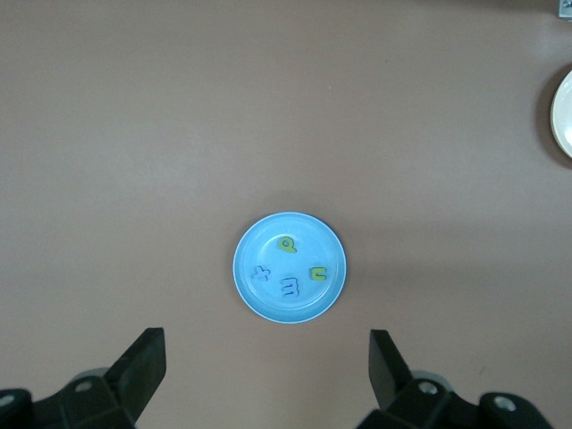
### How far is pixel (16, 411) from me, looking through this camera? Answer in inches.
3.7 inches from the camera.

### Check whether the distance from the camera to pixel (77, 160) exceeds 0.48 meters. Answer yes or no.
Yes

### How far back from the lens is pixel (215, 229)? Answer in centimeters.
Roughly 63.1 centimeters.

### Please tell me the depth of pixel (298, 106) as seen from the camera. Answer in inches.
The camera is 24.4 inches from pixel (298, 106).

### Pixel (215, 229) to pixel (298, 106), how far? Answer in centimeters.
I get 26.6 centimeters.

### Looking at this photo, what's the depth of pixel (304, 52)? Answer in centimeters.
61.3 centimeters.

